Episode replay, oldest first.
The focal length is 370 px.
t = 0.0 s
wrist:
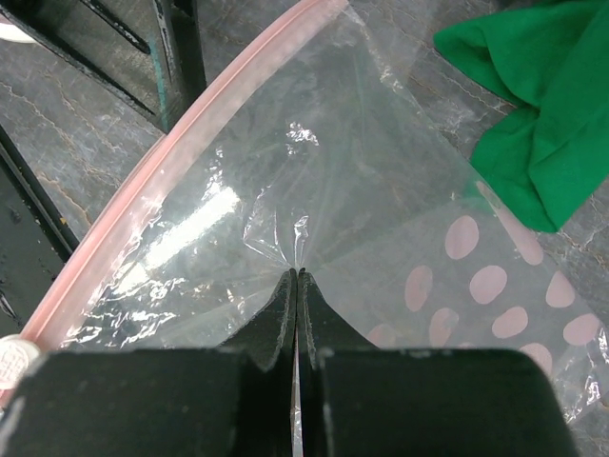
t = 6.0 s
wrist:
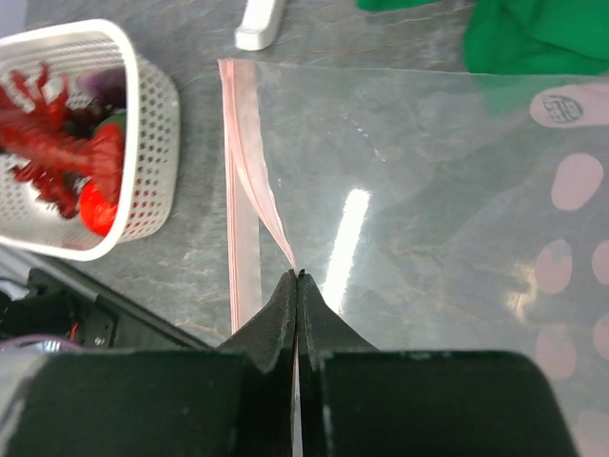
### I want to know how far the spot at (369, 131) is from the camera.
0.331 metres or so.

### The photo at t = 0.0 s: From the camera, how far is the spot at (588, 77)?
Close to 0.233 metres.

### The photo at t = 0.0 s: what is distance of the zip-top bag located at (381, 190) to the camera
Somewhere near 0.322 metres.

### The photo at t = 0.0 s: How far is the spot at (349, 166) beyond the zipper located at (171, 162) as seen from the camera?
The spot at (349, 166) sits 0.186 metres further back.

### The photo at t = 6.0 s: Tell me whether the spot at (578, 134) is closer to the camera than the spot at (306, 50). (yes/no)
yes

